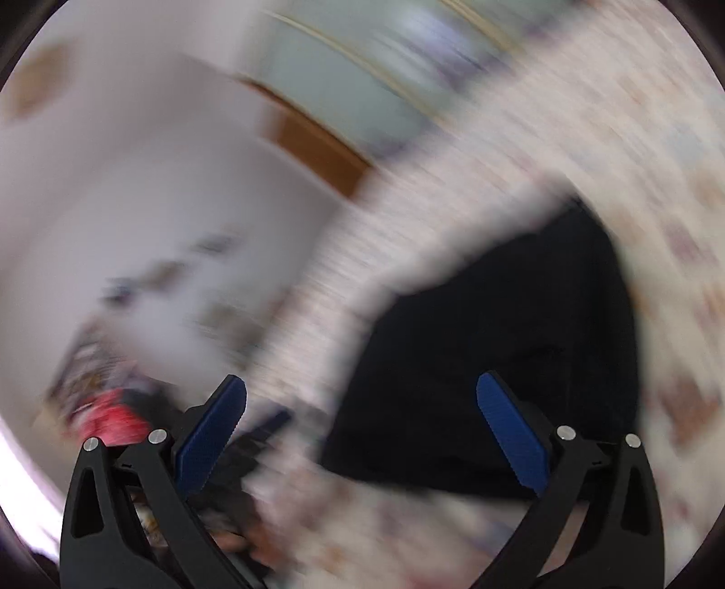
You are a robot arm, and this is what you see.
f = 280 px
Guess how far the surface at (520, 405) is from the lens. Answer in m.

About 0.080 m.

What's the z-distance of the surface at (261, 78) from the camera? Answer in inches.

Around 75.1 in.

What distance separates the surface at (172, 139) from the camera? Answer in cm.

About 239.1 cm from the camera.

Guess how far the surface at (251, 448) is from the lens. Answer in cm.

Its depth is about 16.3 cm.

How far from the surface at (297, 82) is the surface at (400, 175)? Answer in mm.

The distance is about 1762 mm.

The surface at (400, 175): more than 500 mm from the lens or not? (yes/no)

yes

